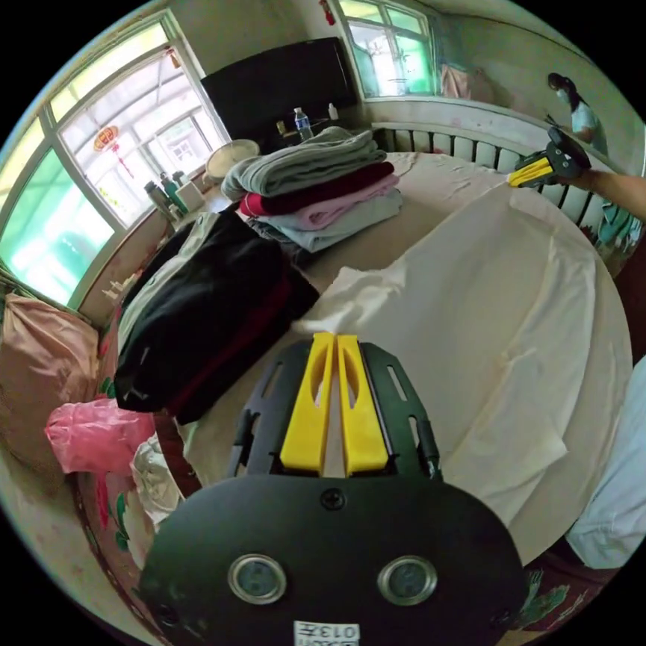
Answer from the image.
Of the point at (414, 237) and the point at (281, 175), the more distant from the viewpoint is the point at (414, 237).
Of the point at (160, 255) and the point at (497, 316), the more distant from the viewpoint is the point at (160, 255).
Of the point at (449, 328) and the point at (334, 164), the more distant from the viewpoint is the point at (334, 164).
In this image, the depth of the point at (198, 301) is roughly 11.9 inches.
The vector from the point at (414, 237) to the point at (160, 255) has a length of 25.2 inches.
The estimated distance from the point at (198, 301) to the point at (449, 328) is 16.9 inches.
